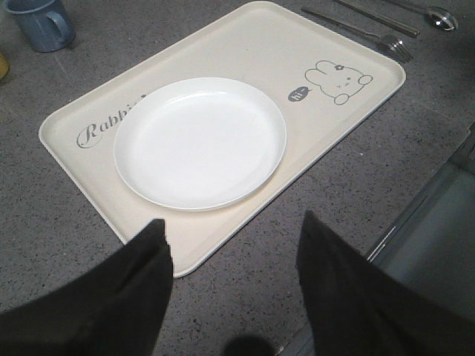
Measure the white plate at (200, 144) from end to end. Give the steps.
Real size ≈ 18.1 cm
Opposite edges: (114, 144), (285, 144)
Size in the image = 285 - 114 = 171 px
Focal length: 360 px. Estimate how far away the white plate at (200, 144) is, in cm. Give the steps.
Distance from the camera = focal length × real size / size in the image = 360 × 18.1 / 171 = 38.1 cm
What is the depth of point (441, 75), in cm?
44.0
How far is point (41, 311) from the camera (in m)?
0.07
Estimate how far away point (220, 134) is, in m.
0.41
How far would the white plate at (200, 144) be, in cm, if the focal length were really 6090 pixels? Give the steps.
Distance from the camera = focal length × real size / size in the image = 6090 × 18.1 / 171 = 644.6 cm
